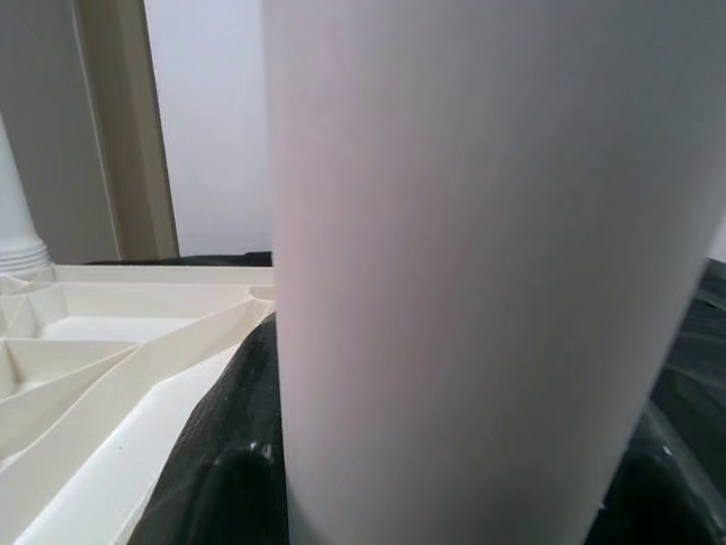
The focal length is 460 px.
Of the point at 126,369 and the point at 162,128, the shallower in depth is the point at 126,369.
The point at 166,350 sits 12 inches from the camera.
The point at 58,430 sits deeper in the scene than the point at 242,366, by 6 inches.
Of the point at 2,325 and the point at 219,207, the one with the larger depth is the point at 219,207.
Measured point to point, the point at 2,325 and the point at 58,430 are 8 inches apart.
